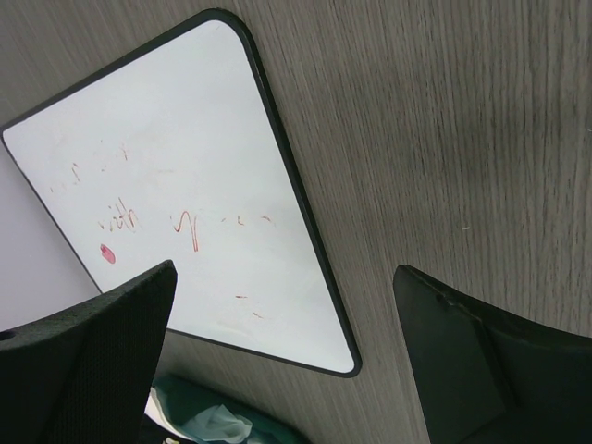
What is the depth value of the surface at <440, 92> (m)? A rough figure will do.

0.17 m.

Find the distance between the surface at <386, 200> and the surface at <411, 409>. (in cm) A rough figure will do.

20 cm.

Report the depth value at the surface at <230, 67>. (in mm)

217 mm.

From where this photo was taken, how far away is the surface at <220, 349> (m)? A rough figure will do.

0.43 m.

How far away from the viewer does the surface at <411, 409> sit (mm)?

304 mm.

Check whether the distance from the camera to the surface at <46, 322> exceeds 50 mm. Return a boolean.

True

